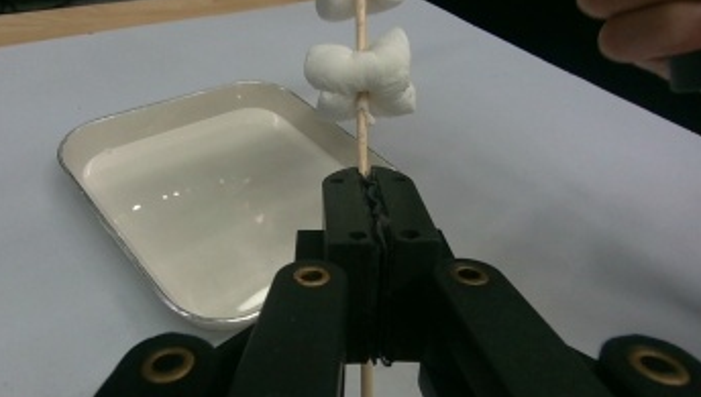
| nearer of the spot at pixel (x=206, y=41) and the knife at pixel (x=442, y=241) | Not visible |
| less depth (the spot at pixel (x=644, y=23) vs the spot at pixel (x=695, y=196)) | The spot at pixel (x=644, y=23) |
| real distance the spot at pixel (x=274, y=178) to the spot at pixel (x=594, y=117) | 329 mm |
